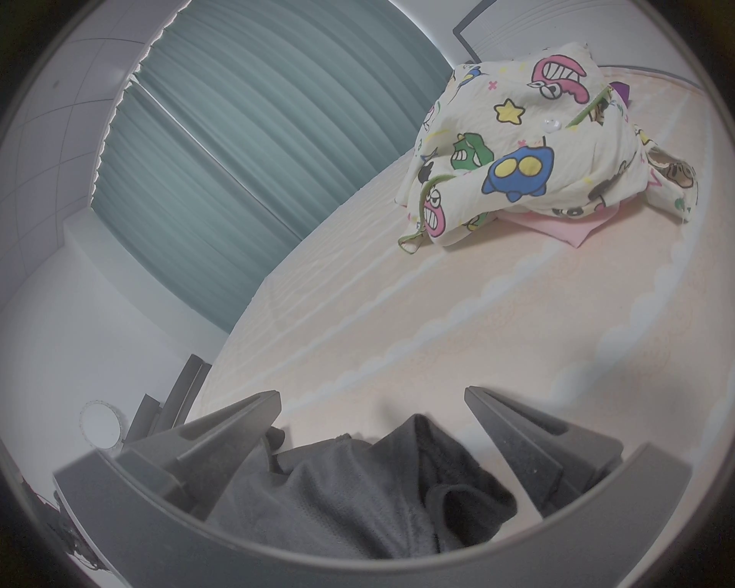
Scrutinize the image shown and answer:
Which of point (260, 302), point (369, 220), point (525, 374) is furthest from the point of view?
point (260, 302)

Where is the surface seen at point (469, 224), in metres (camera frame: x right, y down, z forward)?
(0.089, -0.061, 0.156)

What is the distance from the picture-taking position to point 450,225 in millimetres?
145

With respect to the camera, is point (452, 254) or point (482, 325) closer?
point (482, 325)

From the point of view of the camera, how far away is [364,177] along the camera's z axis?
129.0 centimetres

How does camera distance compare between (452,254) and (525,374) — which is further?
(452,254)

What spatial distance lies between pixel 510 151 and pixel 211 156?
1.84 meters

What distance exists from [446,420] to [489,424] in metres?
0.03

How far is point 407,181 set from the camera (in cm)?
20.1

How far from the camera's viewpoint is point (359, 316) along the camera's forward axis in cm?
22.1

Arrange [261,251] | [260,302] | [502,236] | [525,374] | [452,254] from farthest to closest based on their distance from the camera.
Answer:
1. [261,251]
2. [260,302]
3. [452,254]
4. [502,236]
5. [525,374]

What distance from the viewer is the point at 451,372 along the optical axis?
113 mm

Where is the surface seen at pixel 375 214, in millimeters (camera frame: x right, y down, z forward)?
(19, -187, 445)

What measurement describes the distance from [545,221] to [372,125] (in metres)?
1.45

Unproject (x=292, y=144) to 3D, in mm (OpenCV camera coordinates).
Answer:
(-511, -1027, 1115)

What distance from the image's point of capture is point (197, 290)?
1755 millimetres

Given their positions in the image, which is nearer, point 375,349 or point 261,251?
point 375,349

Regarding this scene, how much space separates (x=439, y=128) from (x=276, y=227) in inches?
63.21

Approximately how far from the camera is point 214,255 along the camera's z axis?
5.109 ft

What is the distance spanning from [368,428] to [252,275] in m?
1.96

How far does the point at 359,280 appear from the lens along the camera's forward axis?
279 mm

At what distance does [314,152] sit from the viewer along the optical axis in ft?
3.81

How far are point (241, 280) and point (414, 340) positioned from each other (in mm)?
2045
